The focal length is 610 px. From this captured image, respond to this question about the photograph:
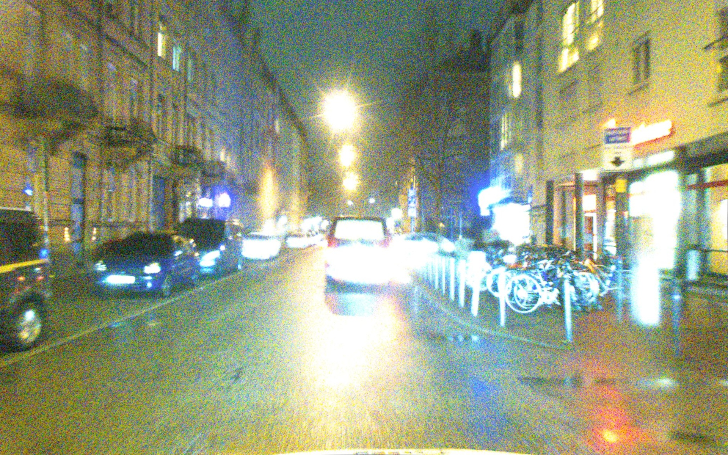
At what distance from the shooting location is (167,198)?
29924mm

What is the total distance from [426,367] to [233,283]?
12.2m

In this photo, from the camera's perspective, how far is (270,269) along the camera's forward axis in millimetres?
31674

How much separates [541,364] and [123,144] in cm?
1890

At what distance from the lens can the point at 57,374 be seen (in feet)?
22.4

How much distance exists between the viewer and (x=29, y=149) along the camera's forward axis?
1679 centimetres

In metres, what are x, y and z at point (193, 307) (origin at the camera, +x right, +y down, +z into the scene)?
(-3.67, 1.66, 12.68)

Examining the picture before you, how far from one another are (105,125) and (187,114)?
1074cm

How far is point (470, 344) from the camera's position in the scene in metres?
8.58

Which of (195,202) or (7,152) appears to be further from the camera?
(195,202)

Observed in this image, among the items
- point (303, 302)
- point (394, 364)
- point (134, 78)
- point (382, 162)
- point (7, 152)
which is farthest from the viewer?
point (382, 162)

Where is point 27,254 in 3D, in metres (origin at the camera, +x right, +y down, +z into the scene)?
(-4.52, 0.39, 8.06)

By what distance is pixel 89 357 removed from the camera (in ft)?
25.2

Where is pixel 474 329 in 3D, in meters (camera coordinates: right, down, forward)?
(1.71, 1.64, 9.94)

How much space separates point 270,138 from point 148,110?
37.7 metres

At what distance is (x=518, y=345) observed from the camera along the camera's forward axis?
859 cm

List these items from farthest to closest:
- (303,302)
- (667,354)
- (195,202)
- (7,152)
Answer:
(195,202) → (7,152) → (303,302) → (667,354)

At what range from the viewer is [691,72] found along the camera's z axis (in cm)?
1343

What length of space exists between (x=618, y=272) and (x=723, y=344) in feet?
13.9

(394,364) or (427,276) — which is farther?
(427,276)

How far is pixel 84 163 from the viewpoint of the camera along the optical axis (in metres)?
20.6

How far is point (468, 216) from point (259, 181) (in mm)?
19679

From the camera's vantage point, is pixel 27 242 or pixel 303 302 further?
pixel 303 302
